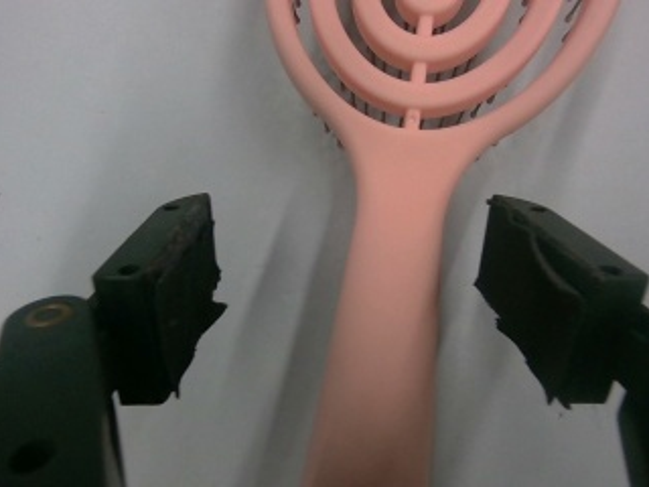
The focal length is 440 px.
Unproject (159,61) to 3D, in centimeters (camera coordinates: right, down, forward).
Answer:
(-5.0, -5.5, 13.1)

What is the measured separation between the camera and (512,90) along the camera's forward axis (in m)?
0.124

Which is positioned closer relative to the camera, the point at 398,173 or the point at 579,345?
the point at 579,345

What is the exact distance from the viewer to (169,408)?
0.124 meters

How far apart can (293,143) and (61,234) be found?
0.074m

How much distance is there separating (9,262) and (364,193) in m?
0.108

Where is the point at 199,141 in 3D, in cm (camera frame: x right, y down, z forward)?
(-3.7, -3.0, 12.9)

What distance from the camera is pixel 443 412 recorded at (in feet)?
0.392

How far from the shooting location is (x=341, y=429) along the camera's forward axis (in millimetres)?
82

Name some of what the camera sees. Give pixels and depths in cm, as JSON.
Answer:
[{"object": "brush", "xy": [386, 305], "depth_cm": 8.6}]

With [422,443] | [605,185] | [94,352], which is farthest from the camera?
[605,185]

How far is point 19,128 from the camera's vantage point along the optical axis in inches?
5.21

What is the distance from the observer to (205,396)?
4.87 inches

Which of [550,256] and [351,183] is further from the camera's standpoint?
[351,183]

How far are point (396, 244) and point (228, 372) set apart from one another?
6.5 cm

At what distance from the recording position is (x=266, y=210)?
126mm

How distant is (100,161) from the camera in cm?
13.0

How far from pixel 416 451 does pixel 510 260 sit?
4.1 centimetres
